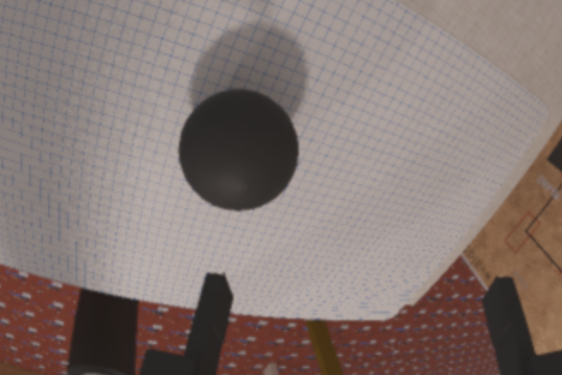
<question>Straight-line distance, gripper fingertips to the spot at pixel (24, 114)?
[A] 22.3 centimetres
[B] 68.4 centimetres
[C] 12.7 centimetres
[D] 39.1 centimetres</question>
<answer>[A] 22.3 centimetres</answer>
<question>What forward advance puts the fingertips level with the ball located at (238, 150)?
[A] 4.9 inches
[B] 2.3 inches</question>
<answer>[B] 2.3 inches</answer>
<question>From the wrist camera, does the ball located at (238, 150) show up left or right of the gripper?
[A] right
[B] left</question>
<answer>[B] left</answer>
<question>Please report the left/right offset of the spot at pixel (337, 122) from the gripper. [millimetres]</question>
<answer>left: 11 millimetres</answer>
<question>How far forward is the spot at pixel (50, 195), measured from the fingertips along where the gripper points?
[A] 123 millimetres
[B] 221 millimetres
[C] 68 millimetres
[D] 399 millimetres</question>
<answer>[C] 68 millimetres</answer>
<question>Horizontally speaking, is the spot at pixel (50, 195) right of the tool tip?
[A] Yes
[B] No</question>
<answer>[B] No</answer>
